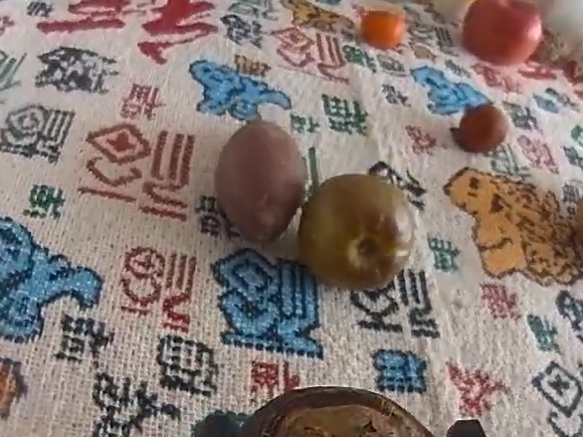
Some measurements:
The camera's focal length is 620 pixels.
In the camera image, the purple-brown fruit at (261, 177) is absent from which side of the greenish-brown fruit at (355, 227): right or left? right
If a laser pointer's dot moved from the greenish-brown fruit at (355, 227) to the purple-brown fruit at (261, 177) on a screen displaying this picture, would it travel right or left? left
